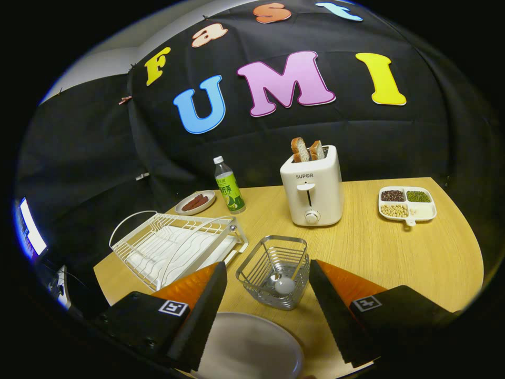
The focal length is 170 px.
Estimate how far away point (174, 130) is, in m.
0.769
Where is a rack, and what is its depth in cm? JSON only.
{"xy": [175, 243], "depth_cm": 43.1}
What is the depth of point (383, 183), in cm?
46.6
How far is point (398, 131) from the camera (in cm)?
46.7
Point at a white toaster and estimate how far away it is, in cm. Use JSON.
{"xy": [311, 178], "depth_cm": 31.7}
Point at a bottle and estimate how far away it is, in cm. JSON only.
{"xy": [224, 177], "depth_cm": 48.7}
